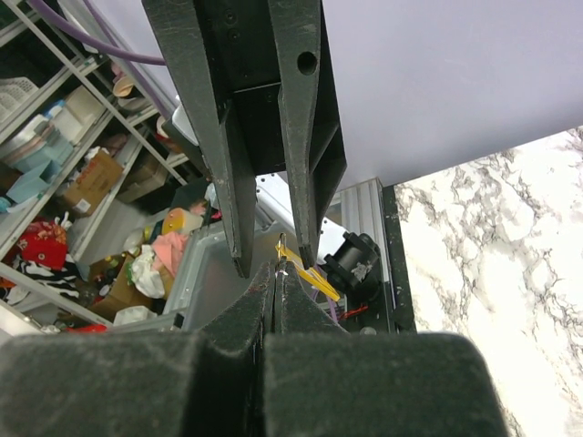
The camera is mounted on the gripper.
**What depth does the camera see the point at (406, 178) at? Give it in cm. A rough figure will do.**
84

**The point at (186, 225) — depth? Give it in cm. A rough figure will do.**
226

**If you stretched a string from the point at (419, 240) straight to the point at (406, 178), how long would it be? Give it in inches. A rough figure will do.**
8

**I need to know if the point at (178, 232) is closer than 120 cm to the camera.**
No

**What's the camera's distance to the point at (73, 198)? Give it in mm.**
2019

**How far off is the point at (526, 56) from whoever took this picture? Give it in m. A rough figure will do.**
0.61

